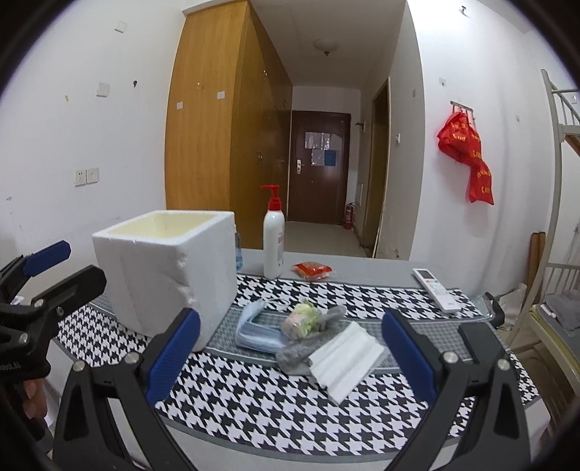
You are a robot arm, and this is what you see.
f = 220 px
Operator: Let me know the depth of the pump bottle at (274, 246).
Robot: Approx. 18.0in.
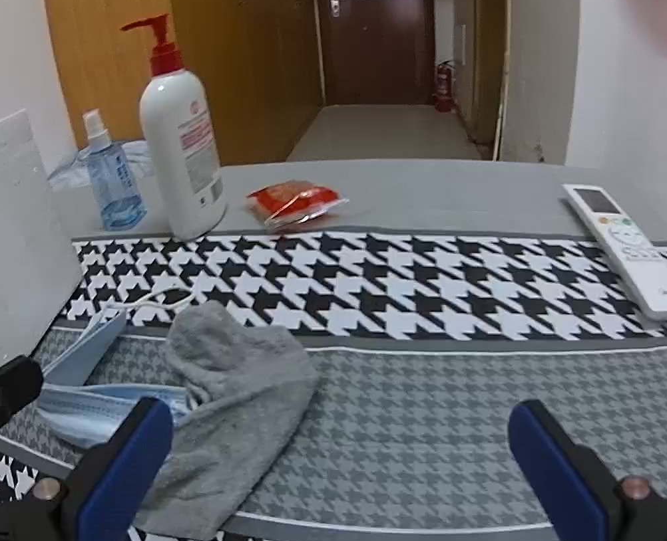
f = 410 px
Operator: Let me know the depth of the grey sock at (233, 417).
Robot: Approx. 6.8in.
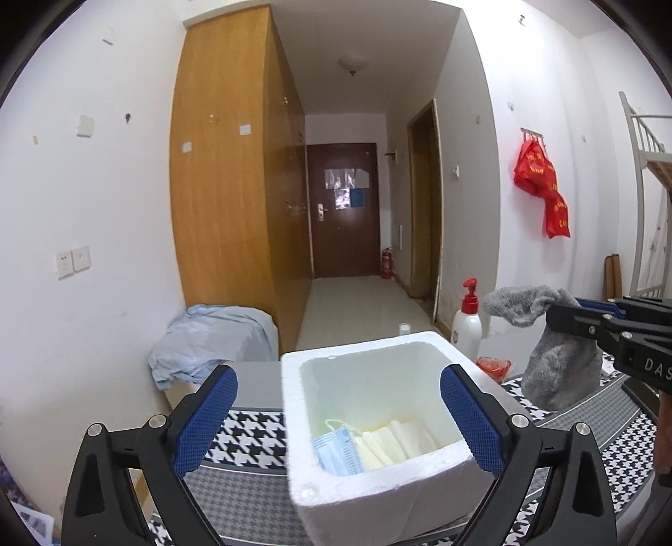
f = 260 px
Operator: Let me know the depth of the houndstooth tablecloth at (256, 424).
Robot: Approx. 14.0in.
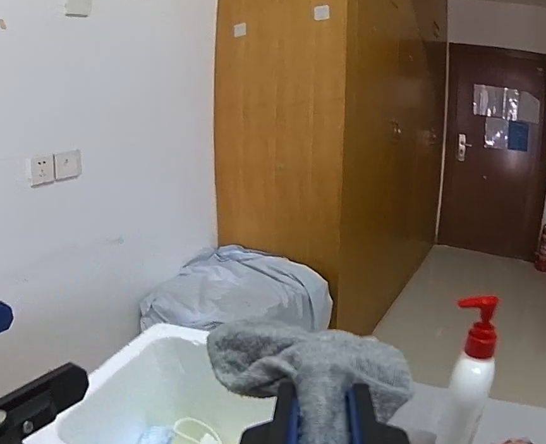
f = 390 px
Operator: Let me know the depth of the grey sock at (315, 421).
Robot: Approx. 3.8in.
